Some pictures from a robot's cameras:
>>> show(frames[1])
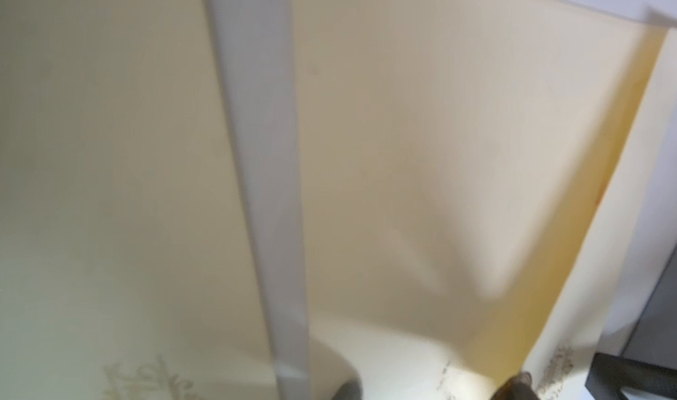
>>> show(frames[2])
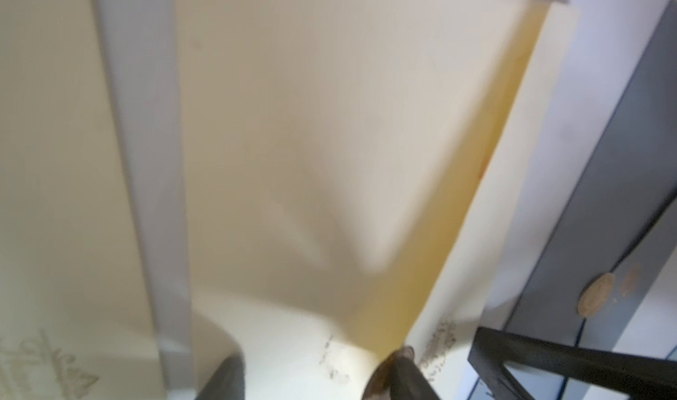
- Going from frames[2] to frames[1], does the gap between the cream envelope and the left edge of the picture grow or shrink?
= grow
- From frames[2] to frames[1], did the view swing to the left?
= yes
